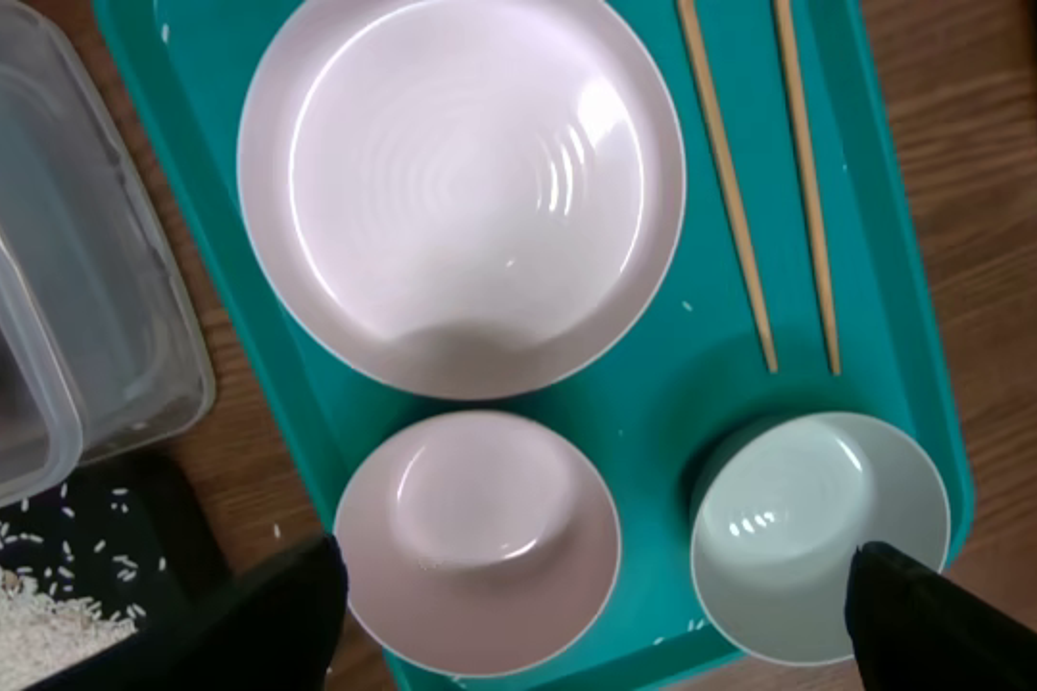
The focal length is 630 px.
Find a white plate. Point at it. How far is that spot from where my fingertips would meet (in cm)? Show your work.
Where the fingertips would meet: pixel (592, 568), depth ~ 9.5 cm
White plate: pixel (463, 169), depth ~ 27.5 cm
Forward = object depth - fingertip depth = 27.5 - 9.5 = 18.0 cm
Right of the fingertips ~ -5.9 cm
Down from the fingertips ~ -11.2 cm
Total distance = sqrt(forward**2 + right**2 + down**2) = sqrt(18.0**2 + (-5.9)**2 + (-11.2)**2) = 22.0 cm
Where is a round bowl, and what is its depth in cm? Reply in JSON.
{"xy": [820, 482], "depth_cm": 31.3}
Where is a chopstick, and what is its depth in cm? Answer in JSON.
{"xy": [709, 104], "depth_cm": 27.8}
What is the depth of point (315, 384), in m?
0.290
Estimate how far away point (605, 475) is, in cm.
30.9
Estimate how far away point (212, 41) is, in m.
0.261
